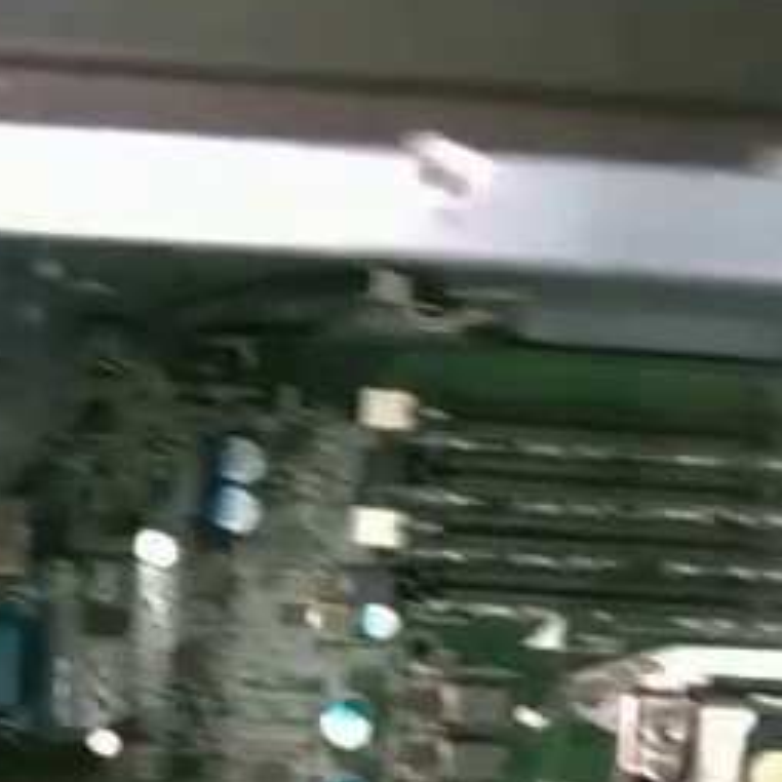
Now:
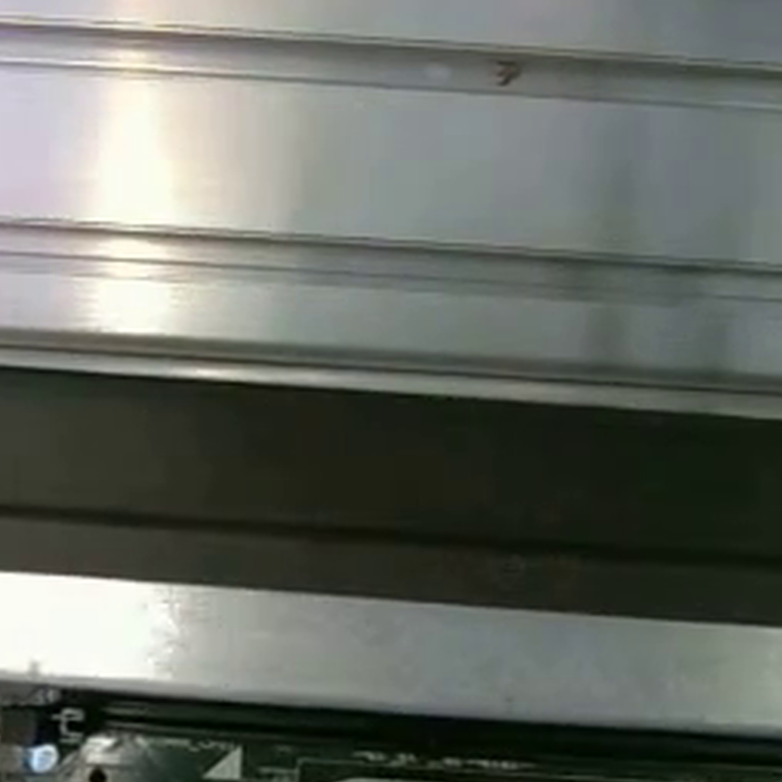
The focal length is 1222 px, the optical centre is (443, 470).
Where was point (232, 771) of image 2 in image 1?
[553, 640]
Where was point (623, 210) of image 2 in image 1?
out of view
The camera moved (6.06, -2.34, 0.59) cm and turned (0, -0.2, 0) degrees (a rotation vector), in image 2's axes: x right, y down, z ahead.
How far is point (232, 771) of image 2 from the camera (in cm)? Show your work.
Same point in image 1: (553, 640)
Lens distortion: small
With the camera's turn undone = (553, 640) rotated by (0, 0.2, 0) degrees = (557, 640)
Disparity in x = 557 - 232 = 325 px
Pixels from centre = 557 - 443 = 114 px
Depth = (focal length · move right - pixels from centre · move ahead) / disparity = (1222 · 6.06 - 114 · 0.59) / 325 = (7405.32 - 67.26) / 325 = 7338.06 / 325 = 22.6 cm
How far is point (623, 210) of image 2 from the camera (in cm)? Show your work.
Same point in image 1: out of view, so can't triangulate
Depth ≈ 25.0 cm
